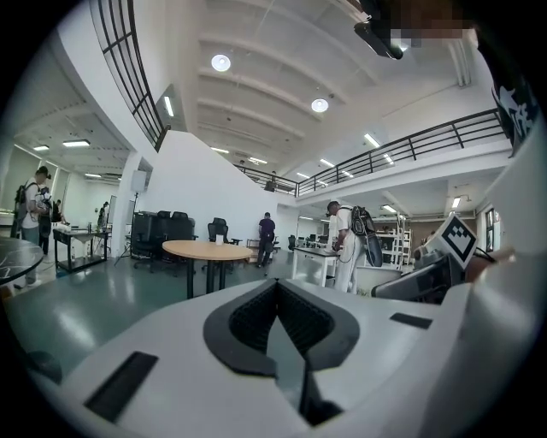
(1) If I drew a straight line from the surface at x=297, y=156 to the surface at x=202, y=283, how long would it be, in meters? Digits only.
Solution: 7.101
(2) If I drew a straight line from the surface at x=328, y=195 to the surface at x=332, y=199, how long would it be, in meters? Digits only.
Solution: 0.201
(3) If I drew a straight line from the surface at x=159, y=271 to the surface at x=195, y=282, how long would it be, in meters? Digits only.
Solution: 0.769
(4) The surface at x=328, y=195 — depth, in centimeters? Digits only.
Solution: 427.9
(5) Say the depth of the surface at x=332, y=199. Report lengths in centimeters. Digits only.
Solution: 419.3
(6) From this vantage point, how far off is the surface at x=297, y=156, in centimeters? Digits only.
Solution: 669.1
